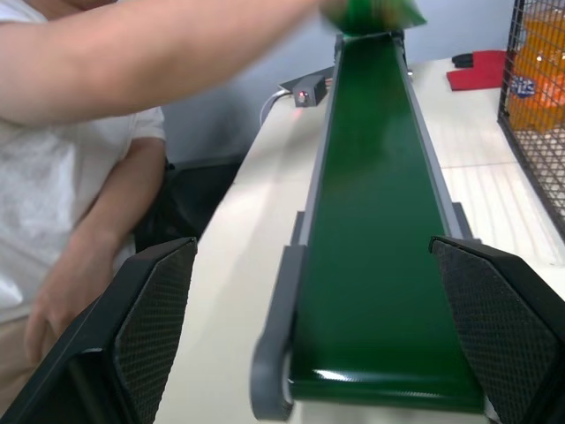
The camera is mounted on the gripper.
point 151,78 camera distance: 28.4 cm.
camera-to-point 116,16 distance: 26.6 cm.
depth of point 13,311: 42.1 cm.
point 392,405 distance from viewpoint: 13.8 cm.
